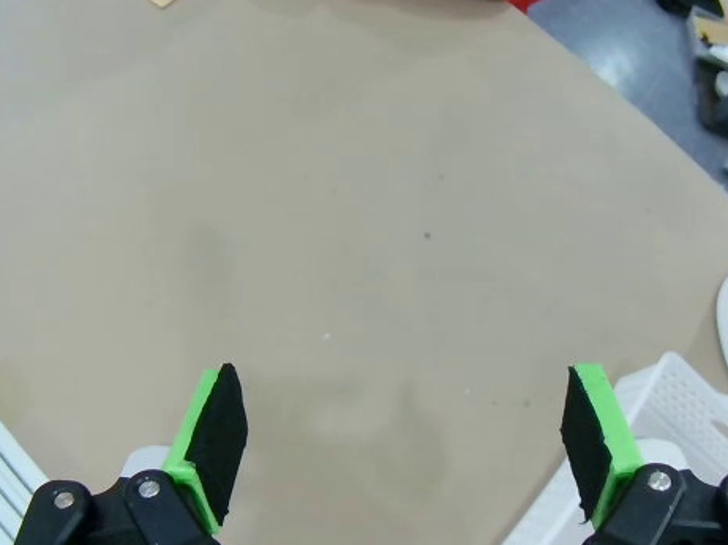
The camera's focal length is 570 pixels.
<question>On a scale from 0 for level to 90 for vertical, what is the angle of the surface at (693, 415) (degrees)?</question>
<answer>82</answer>
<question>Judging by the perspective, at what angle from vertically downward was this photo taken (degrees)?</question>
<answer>15</answer>
